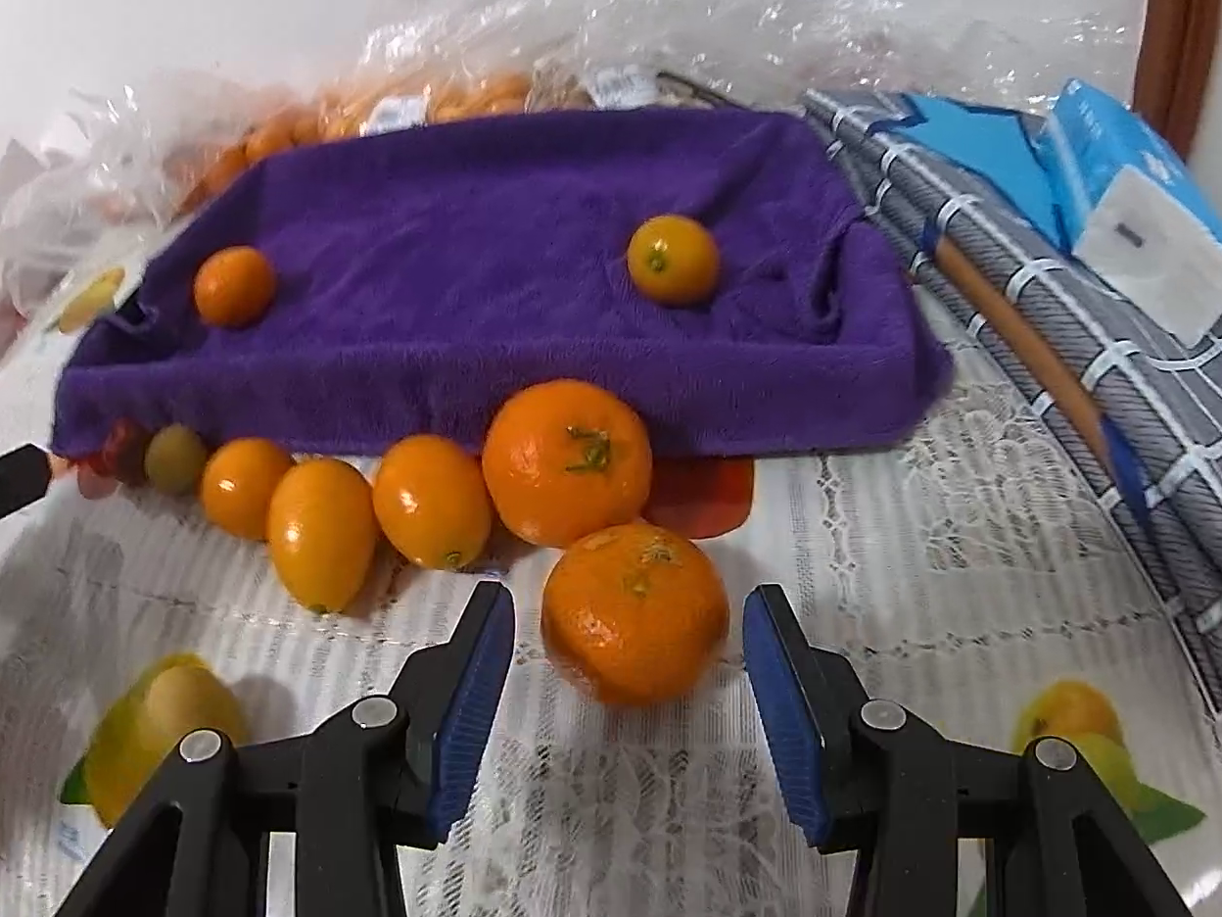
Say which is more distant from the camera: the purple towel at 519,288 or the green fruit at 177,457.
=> the purple towel
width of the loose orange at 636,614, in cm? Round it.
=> 4 centimetres
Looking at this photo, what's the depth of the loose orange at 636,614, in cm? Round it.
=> 12 centimetres
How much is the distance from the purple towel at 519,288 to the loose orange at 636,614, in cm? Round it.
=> 16 centimetres
